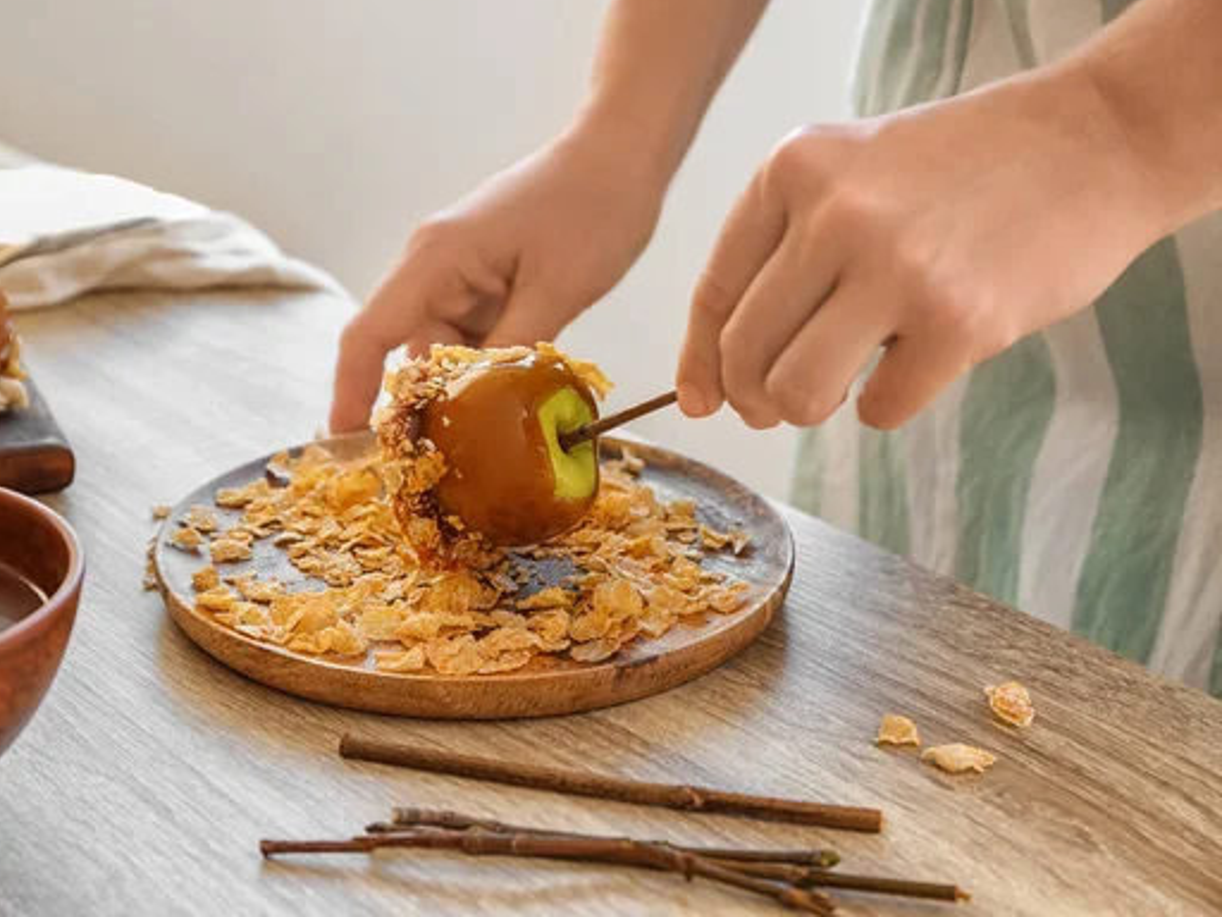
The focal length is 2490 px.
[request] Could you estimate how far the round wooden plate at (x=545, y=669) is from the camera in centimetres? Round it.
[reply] Approximately 93 centimetres
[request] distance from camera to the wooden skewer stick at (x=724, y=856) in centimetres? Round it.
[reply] Approximately 84 centimetres
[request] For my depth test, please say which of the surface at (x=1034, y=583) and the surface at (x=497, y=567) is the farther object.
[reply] The surface at (x=1034, y=583)
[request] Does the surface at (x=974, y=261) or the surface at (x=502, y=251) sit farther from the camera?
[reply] The surface at (x=502, y=251)
